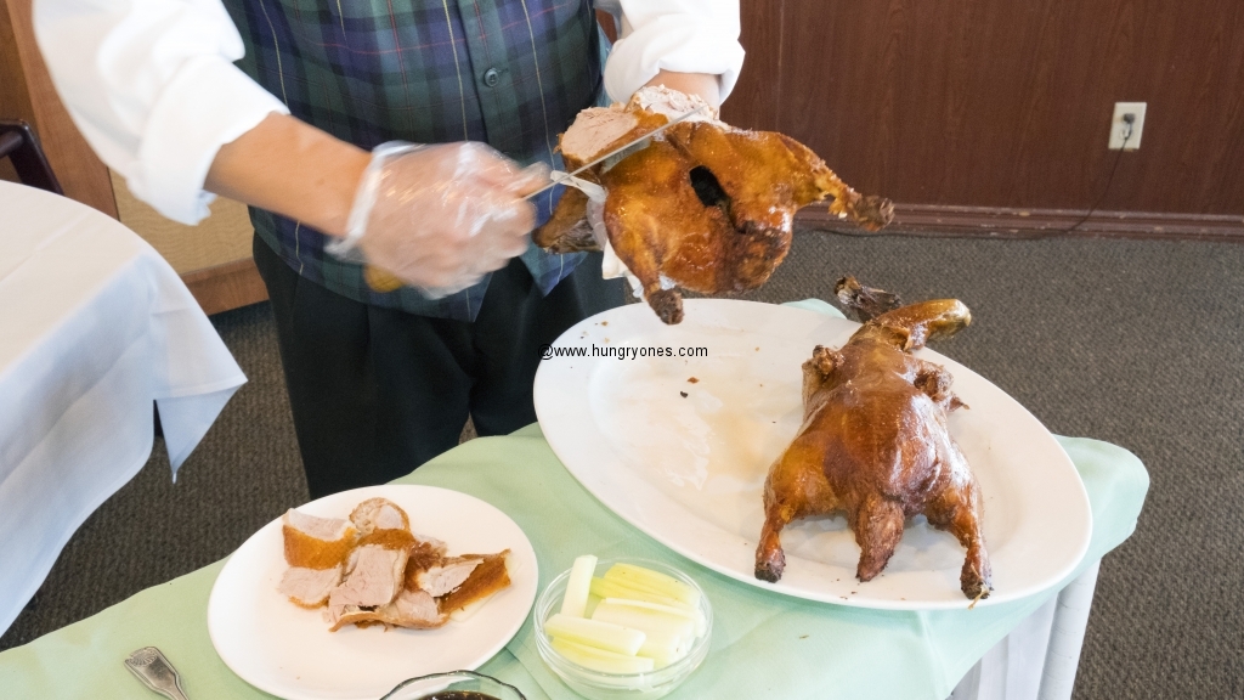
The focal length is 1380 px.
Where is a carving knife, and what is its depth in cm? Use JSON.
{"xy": [614, 152], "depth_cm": 116.2}
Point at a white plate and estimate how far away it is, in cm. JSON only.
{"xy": [756, 422], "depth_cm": 132.4}
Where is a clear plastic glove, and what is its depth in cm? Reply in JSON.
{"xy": [441, 214], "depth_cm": 113.6}
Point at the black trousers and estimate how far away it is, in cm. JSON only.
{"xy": [413, 368], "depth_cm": 155.0}
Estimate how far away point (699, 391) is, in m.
1.362
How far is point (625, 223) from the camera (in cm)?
120.6
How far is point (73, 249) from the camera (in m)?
1.668
